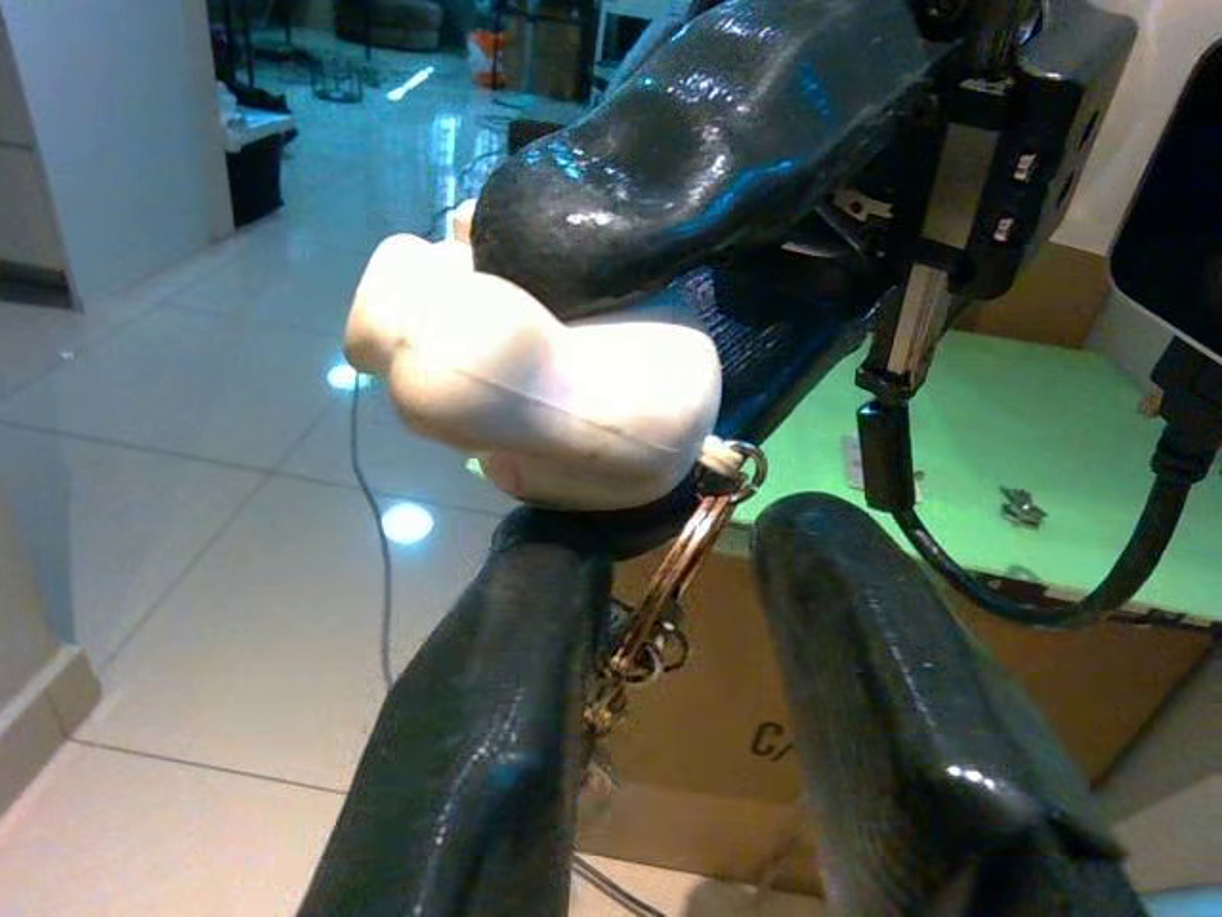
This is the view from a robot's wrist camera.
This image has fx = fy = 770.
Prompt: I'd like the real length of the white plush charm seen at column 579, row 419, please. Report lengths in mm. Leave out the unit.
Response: 38

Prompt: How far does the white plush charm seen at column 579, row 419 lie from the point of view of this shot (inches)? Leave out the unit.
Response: 2.9

